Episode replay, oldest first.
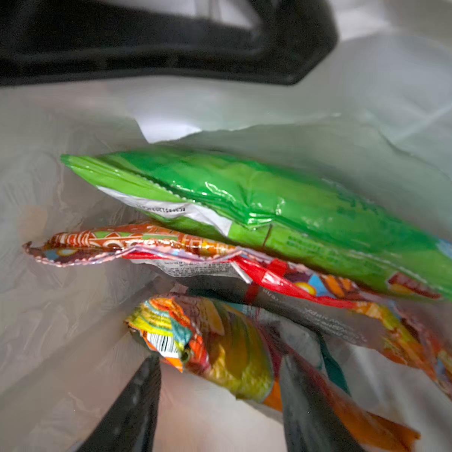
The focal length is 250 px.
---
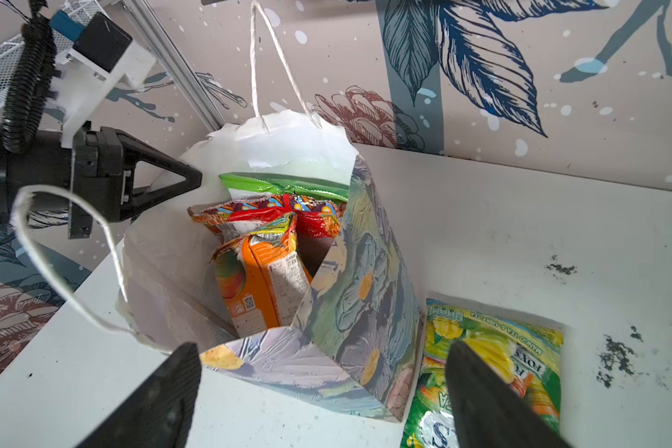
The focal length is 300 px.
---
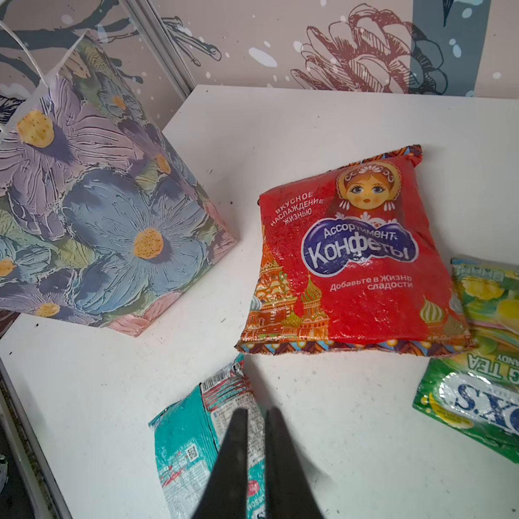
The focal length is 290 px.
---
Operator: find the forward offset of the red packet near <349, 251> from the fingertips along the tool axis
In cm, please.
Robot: 21.3 cm
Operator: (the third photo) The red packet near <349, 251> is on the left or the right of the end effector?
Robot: right
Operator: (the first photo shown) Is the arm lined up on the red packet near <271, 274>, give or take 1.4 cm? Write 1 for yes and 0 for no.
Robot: 0
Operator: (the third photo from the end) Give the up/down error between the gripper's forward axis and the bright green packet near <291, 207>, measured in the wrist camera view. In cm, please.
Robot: 4.7 cm up
